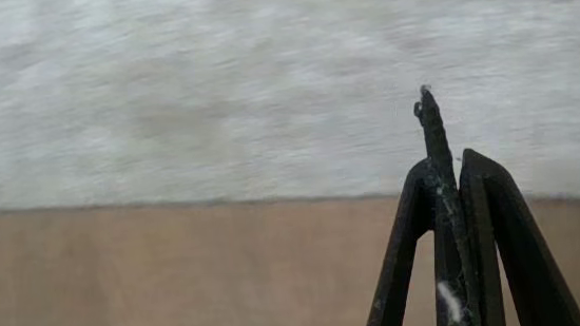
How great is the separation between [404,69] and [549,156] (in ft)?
0.37

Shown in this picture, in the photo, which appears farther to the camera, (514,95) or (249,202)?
(249,202)

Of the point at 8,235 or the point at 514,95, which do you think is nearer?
the point at 514,95

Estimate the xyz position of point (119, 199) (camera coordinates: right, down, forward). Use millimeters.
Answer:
(-121, 27, 523)

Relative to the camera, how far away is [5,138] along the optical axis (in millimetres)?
522

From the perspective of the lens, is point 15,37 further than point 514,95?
Yes

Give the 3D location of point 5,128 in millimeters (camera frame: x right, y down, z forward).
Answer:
(-196, -23, 520)

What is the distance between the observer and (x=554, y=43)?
41.9cm

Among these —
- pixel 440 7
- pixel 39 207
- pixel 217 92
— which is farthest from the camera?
pixel 39 207

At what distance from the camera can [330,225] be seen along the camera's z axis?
0.51 m

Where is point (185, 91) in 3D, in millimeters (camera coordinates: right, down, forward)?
(-68, -48, 483)

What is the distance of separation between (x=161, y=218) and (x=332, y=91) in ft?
0.54

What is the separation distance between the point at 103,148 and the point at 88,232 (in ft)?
0.25

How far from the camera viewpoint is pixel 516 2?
1.372 feet

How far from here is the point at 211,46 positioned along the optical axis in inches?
18.43

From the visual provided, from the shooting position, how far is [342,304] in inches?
20.74

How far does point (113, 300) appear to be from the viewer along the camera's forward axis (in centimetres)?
56.5

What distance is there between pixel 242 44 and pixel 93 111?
0.385 ft

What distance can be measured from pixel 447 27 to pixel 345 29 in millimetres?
65

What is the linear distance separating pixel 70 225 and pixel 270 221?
6.06 inches

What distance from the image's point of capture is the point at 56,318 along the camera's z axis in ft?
1.90

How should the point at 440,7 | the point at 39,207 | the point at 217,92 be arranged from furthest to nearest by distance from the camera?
the point at 39,207, the point at 217,92, the point at 440,7

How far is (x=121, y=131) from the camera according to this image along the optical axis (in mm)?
502
